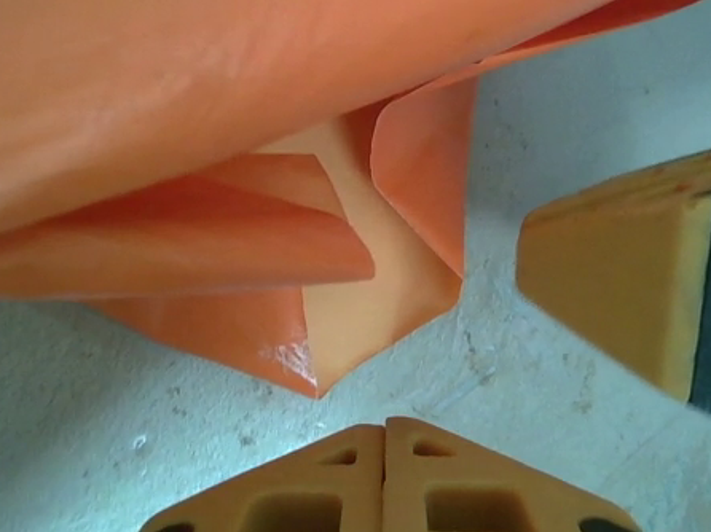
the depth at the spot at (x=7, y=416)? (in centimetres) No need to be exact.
It's about 10 centimetres away.

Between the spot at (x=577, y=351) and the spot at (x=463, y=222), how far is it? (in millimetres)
Roughly 69 millimetres.

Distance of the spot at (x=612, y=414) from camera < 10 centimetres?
no

